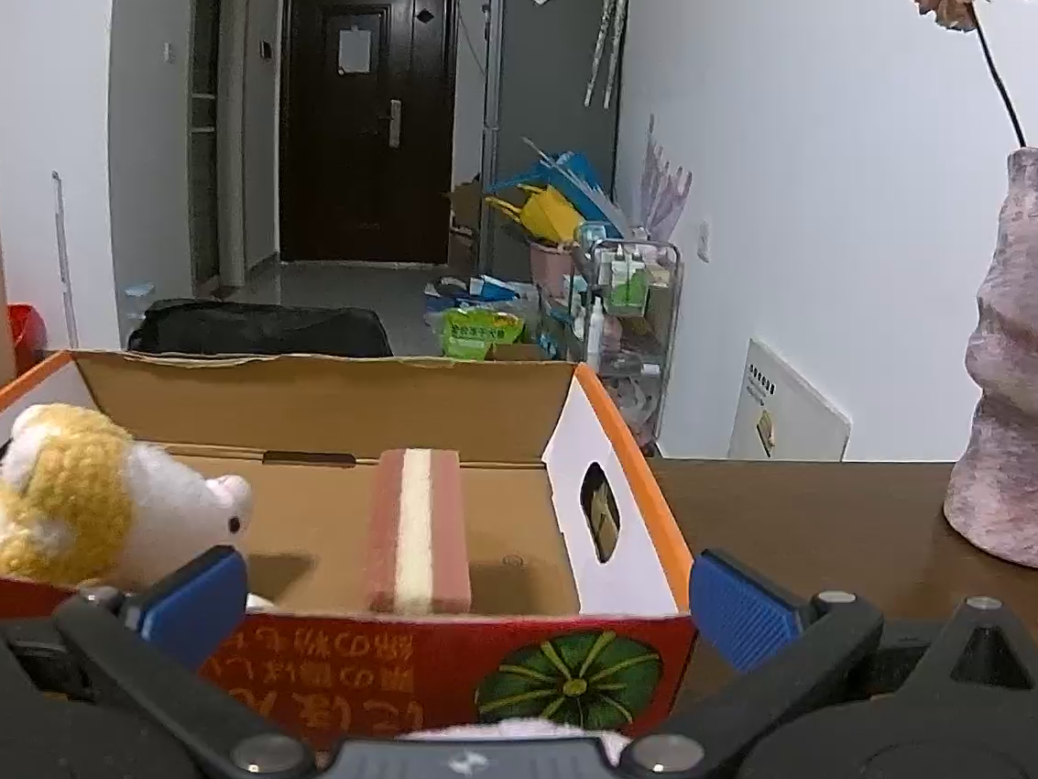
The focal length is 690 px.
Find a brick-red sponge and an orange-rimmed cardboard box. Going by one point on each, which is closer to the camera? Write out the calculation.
Brick-red sponge: pixel (415, 535), depth ≈ 22.2 cm
Orange-rimmed cardboard box: pixel (578, 630), depth ≈ 18.8 cm
Comparison: 18.8 < 22.2
Closer: orange-rimmed cardboard box
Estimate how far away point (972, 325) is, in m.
0.633
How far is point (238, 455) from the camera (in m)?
0.413
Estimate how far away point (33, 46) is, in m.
2.032
